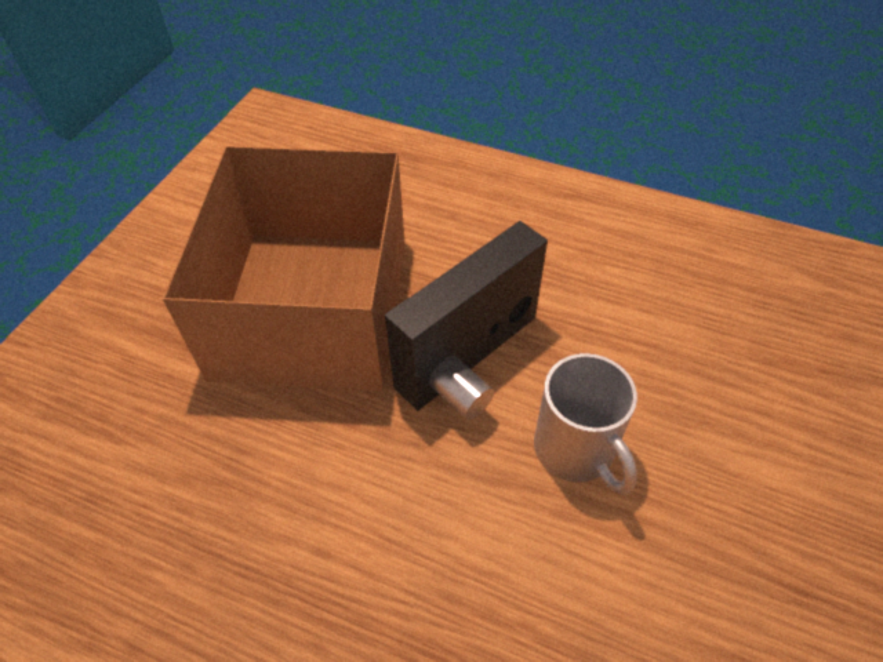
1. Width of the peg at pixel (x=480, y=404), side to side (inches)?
1.4 inches
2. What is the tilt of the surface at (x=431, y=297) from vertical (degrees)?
90°
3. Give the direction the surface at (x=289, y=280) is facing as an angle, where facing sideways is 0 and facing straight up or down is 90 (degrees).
90°
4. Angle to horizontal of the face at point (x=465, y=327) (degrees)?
90°
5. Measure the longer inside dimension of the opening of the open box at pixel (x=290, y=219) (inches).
8.0 inches
